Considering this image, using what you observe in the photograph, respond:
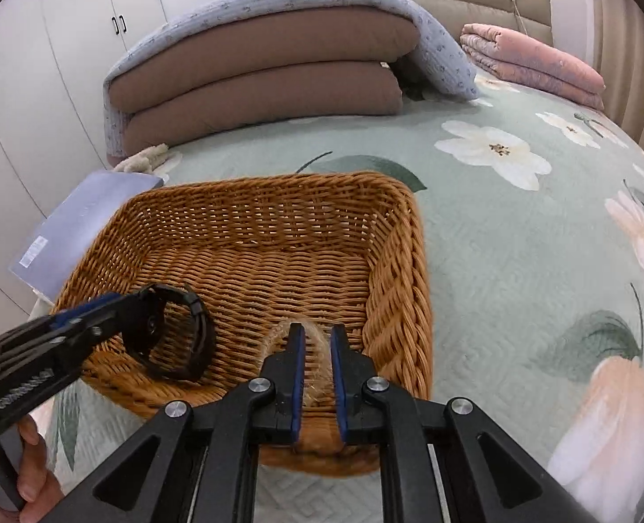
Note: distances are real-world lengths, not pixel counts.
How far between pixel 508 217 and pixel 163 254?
35.7 cm

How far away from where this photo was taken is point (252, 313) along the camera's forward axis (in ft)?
0.623

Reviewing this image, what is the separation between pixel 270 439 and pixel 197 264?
19.5cm

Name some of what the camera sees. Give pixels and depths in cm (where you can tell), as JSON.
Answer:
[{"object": "blurry clear bead bracelet", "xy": [316, 366]}, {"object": "black watch", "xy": [181, 335], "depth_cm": 18.0}, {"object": "green flowery bed cover", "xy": [519, 254], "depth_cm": 20.2}, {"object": "brown basket", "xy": [400, 278], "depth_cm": 13.8}]

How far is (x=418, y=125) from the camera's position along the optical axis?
1.268ft

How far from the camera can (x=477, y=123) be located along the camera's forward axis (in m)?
0.387

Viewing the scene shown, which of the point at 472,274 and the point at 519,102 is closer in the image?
the point at 472,274

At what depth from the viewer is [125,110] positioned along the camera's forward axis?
1.350 ft

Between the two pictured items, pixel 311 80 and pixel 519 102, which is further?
pixel 519 102

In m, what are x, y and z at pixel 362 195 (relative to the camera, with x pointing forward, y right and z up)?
(0.195, 0.030, 0.048)

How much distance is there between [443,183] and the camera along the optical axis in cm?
27.8

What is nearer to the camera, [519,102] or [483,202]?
[483,202]

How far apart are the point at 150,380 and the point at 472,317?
0.225 metres

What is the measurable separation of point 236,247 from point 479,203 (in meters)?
0.249

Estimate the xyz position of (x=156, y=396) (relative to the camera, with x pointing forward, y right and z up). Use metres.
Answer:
(0.110, -0.085, -0.070)

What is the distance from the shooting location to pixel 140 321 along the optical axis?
0.479 ft

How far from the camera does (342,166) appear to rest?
12.65 inches

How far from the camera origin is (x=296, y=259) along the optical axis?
21.9cm
